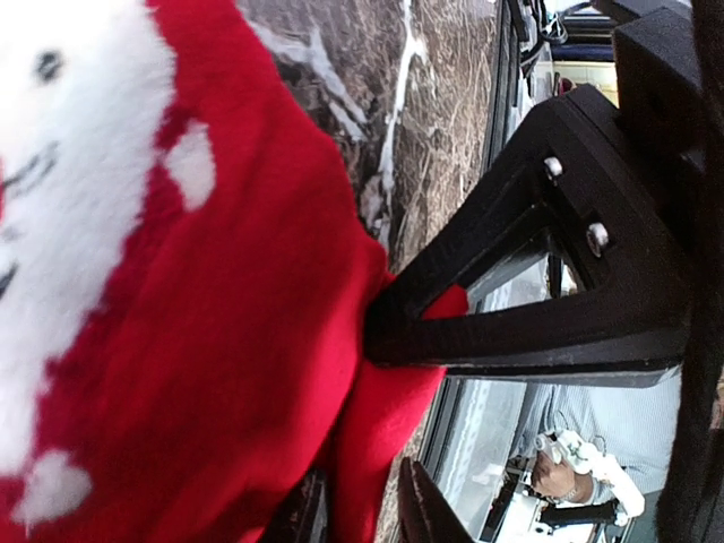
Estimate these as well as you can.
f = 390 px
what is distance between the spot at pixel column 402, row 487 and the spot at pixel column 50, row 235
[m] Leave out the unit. 0.085
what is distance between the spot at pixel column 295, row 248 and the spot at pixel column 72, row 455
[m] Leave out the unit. 0.052
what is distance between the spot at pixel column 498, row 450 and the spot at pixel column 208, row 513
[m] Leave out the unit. 0.453
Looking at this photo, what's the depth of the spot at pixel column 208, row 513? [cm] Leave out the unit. 6.0
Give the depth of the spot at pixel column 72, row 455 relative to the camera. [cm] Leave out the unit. 4.1
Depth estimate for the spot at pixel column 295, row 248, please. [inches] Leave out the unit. 2.8
